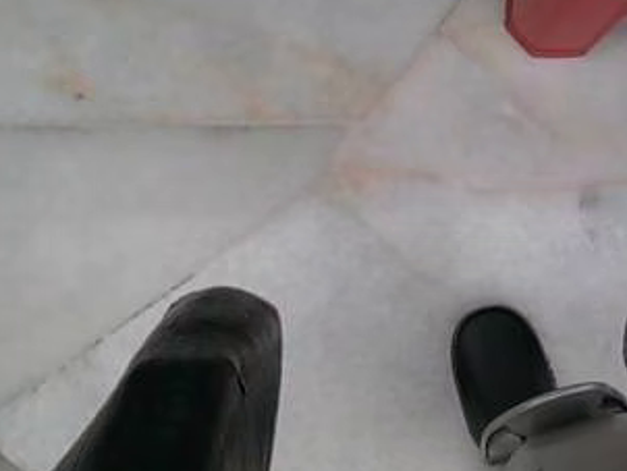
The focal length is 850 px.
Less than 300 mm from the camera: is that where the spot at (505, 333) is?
Nope
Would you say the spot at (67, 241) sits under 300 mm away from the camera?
Nope
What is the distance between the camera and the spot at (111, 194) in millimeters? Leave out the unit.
662
